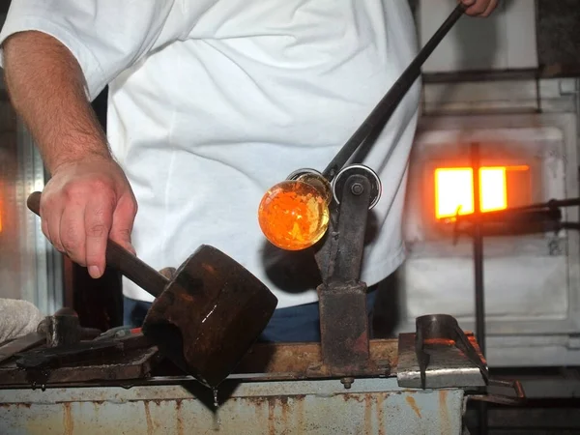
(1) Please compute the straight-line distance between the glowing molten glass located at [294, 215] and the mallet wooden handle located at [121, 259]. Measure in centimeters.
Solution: ~22.0 cm
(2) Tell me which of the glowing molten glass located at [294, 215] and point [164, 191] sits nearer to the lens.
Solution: The glowing molten glass located at [294, 215]
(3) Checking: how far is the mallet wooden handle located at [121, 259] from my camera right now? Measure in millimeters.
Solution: ~1454 mm
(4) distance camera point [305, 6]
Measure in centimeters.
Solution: ~186.4 cm
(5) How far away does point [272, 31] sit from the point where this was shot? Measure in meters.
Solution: ~1.856 m
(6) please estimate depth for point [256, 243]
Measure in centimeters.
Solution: ~194.3 cm
